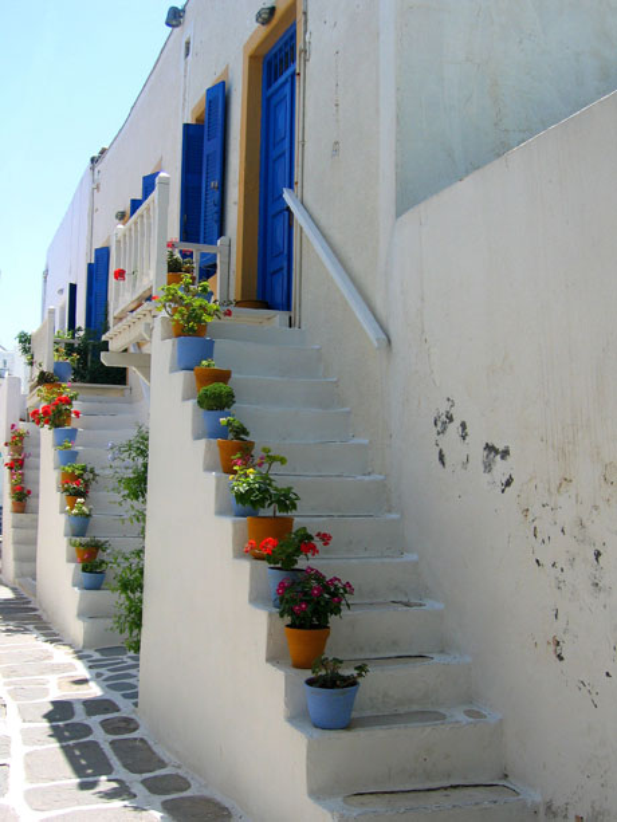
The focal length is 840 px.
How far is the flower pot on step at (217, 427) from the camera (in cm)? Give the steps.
Edges: (216, 411), (216, 439)
Physical size ≈ 17.1 cm
Size in pixels = 439 - 411 = 28 px
Distance = focal length × physical size / size in pixels = 840 × 17.1 / 28 = 513.0 cm
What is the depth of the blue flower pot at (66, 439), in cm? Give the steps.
Edges: (52, 432), (77, 432)
Physical size ≈ 28.1 cm
Size in pixels = 77 - 52 = 25 px
Distance = focal length × physical size / size in pixels = 840 × 28.1 / 25 = 944.2 cm
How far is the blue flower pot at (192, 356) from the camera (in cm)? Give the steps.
Edges: (176, 353), (213, 353)
Physical size ≈ 24.9 cm
Size in pixels = 213 - 176 = 37 px
Distance = focal length × physical size / size in pixels = 840 × 24.9 / 37 = 565.3 cm
